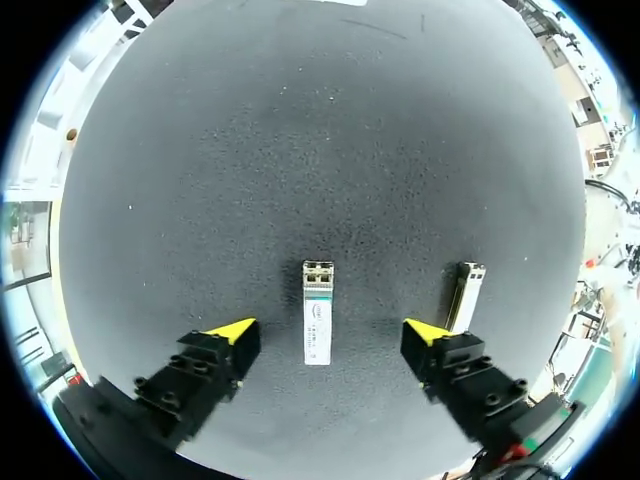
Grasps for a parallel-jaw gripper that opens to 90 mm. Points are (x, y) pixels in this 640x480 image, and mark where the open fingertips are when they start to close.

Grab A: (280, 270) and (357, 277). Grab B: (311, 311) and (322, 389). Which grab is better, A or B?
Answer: A

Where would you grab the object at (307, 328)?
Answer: [[282, 316], [352, 316]]

